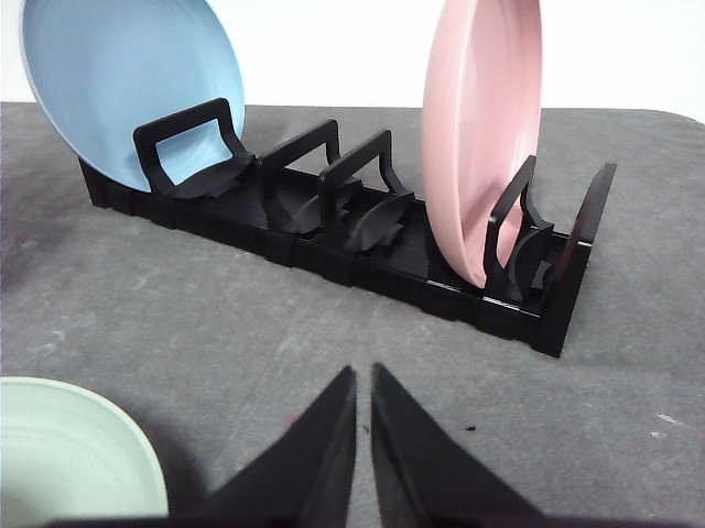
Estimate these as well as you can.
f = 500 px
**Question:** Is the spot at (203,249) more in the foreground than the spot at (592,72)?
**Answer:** yes

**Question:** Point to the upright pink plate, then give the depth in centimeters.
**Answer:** (479,125), 34.4 centimeters

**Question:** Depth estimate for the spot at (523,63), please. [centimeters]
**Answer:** 36.9

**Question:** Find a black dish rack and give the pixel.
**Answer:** (364,248)

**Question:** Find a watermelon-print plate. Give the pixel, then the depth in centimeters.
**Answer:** no watermelon-print plate visible

